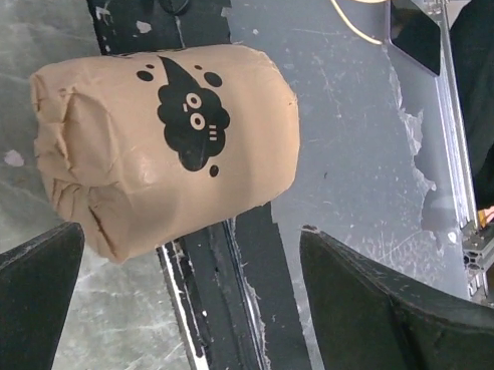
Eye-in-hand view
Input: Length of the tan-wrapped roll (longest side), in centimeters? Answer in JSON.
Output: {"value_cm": 14.0}
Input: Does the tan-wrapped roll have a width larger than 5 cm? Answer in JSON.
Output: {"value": true}
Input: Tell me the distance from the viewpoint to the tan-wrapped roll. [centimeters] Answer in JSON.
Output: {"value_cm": 16.8}
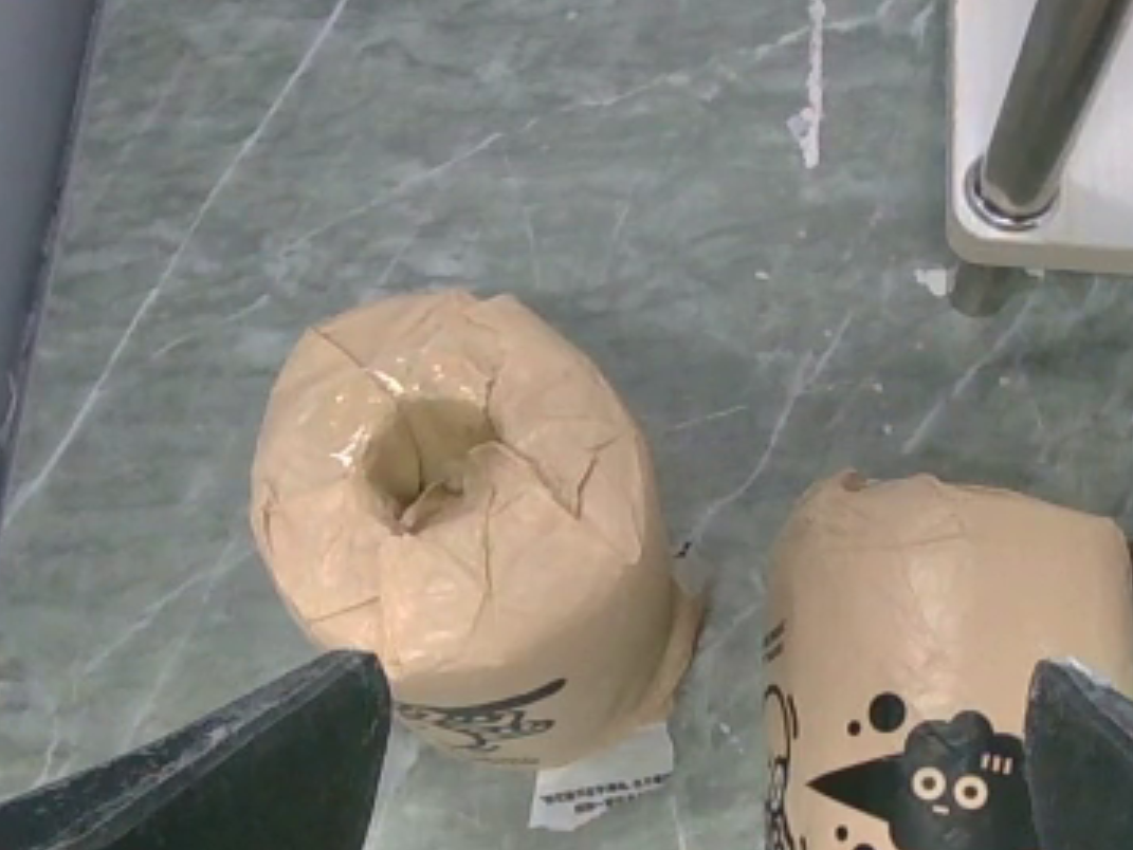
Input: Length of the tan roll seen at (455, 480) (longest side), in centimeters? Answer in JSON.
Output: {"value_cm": 14.3}
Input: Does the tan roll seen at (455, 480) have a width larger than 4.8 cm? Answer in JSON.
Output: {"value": true}
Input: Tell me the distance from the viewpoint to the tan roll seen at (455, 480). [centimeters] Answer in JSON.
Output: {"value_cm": 32.5}
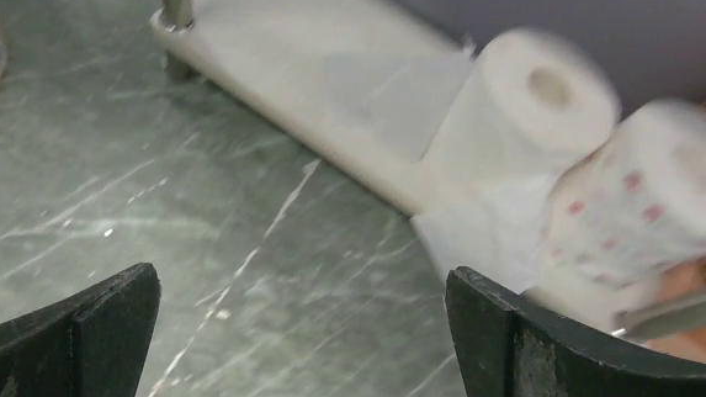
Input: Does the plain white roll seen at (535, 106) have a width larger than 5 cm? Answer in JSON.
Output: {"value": true}
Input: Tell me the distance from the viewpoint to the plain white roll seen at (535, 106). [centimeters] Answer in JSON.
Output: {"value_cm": 33.6}
